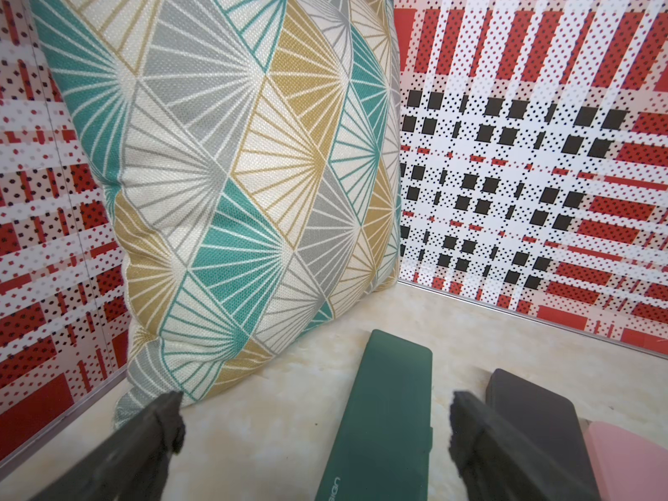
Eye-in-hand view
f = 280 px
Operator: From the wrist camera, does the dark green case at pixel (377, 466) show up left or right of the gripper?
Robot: right
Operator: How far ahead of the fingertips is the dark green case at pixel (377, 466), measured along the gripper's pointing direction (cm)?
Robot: 5.2
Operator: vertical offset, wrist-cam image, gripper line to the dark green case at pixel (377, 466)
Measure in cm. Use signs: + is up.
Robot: -13.6
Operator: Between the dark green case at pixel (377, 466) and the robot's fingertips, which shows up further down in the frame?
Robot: the dark green case at pixel (377, 466)
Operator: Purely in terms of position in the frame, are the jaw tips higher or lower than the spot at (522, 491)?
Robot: higher
